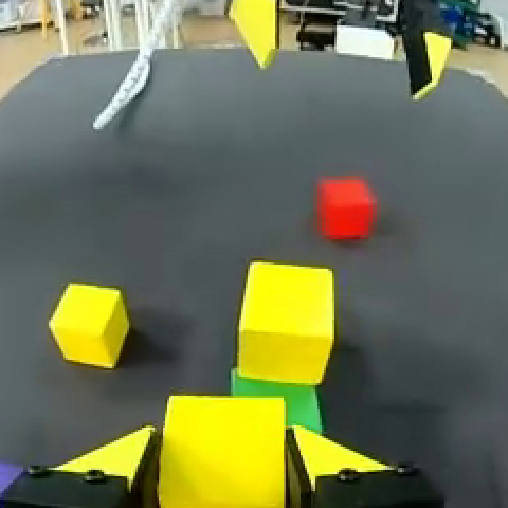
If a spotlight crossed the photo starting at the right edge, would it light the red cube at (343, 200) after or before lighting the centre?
Before
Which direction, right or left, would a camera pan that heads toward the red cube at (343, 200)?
Right
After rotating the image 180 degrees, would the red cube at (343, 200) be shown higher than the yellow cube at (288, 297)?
No
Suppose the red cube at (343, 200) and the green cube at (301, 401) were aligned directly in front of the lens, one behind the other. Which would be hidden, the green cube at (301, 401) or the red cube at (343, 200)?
The red cube
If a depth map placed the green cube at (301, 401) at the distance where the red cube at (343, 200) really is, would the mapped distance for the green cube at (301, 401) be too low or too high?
Too high
